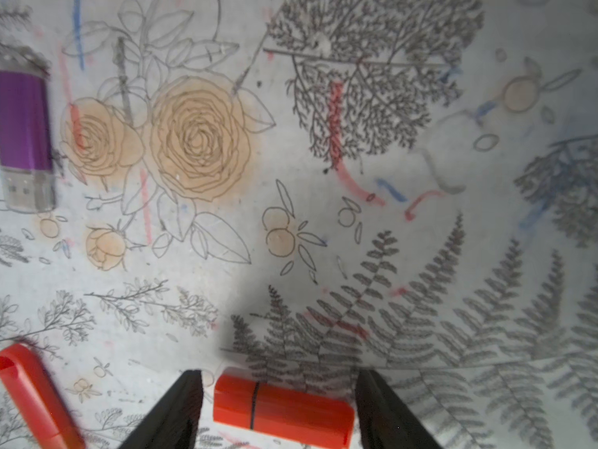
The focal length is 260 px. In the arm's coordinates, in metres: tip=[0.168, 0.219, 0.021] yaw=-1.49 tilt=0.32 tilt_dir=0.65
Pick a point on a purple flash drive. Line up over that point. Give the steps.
Purple flash drive: pixel (22, 129)
Going straight down, the gripper lands at: (285, 363)
Gap right in the image ≈ -0.096 m
Gap up in the image ≈ 0.084 m
Image right, in the arm's axes = (cos(yaw), sin(yaw)) = (cos(-1.49), sin(-1.49)) = (0.081, -0.997)
Image up, in the arm's axes = (-sin(yaw), cos(yaw)) = (0.997, 0.081)
Move = gap right × image right + gap up × image up = -0.096 × (0.081, -0.997) + 0.084 × (0.997, 0.081) = (0.076, 0.103) m
Target = tip + move = (0.168, 0.219) + (0.076, 0.103) = (0.244, 0.322) m
Length of the move = √(0.076² + 0.103²) = 0.128 m
Lined up already (within 0.02 m)? 0.128 ≥ 0.02, so no
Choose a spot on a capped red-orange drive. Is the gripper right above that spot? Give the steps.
Capped red-orange drive: pixel (283, 410)
Going straight down, the gripper lands at: (285, 363)
Gap right in the image ≈ 0.000 m
Gap up in the image ≈ -0.015 m
Image right, in the arm's axes = (cos(yaw), sin(yaw)) = (cos(-1.49), sin(-1.49)) = (0.081, -0.997)
Image up, in the arm's axes = (-sin(yaw), cos(yaw)) = (0.997, 0.081)
Move = gap right × image right + gap up × image up = 0.000 × (0.081, -0.997) + (-0.015) × (0.997, 0.081) = (-0.015, -0.001) m
Target = tip + move = (0.168, 0.219) + (-0.015, -0.001) = (0.153, 0.218) m
Length of the move = √((-0.015)² + (-0.001)²) = 0.015 m
Lined up (within 0.02 m)? 0.015 < 0.02, so yes
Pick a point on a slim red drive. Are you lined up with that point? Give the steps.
Slim red drive: pixel (37, 406)
Going straight down, the gripper lands at: (285, 363)
Gap right in the image ≈ -0.117 m
Gap up in the image ≈ -0.031 m
Image right, in the arm's axes = (cos(yaw), sin(yaw)) = (cos(-1.49), sin(-1.49)) = (0.081, -0.997)
Image up, in the arm's axes = (-sin(yaw), cos(yaw)) = (0.997, 0.081)
Move = gap right × image right + gap up × image up = -0.117 × (0.081, -0.997) + (-0.031) × (0.997, 0.081) = (-0.040, 0.114) m
Target = tip + move = (0.168, 0.219) + (-0.040, 0.114) = (0.128, 0.333) m
Length of the move = √((-0.040)² + 0.114²) = 0.121 m
Lined up (within 0.02 m)? 0.121 ≥ 0.02, so no
